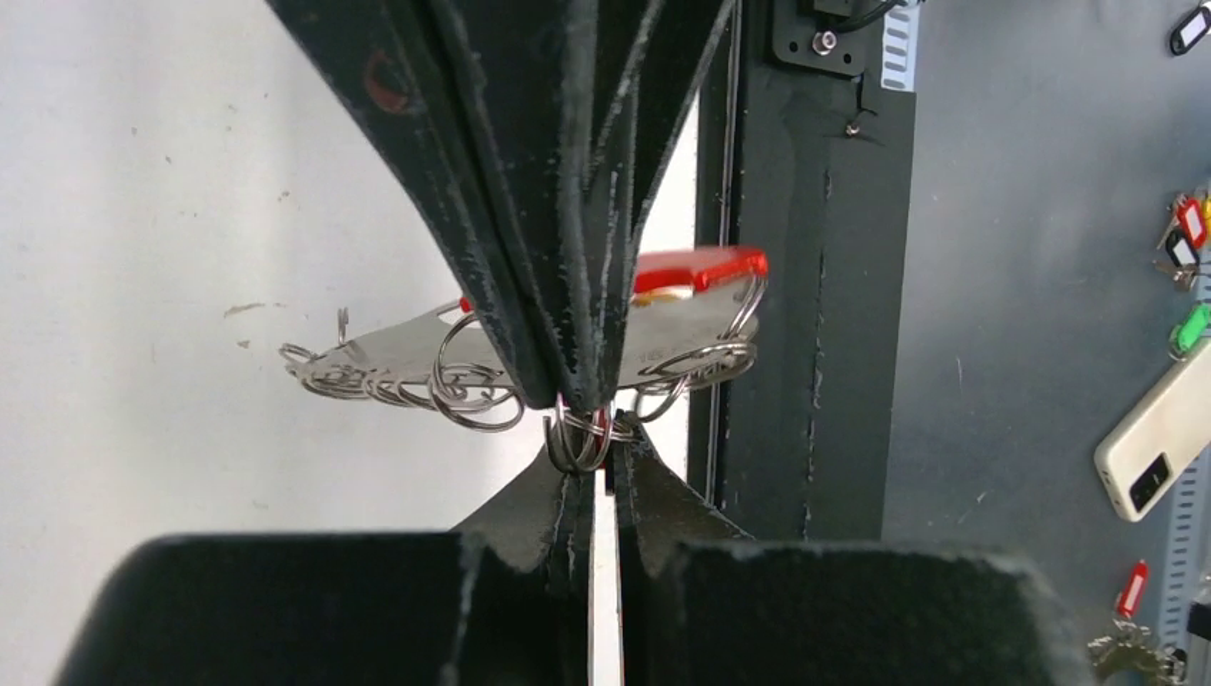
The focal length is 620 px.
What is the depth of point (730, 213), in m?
0.375
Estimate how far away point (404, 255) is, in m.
0.308
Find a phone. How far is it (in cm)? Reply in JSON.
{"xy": [1158, 439], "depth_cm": 51.3}
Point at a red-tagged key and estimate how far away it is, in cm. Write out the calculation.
Position in the image: (1128, 599)
Opposite edges: (1121, 615), (1146, 564)
Size in the image = √((1146 − 1121)² + (615 − 564)²) = 57 px
Actual size ≈ 5.0 cm
Distance = focal length × actual size ÷ size in the image = 620 × 5.0 ÷ 57 = 54.4 cm
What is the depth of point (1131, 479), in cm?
50.6
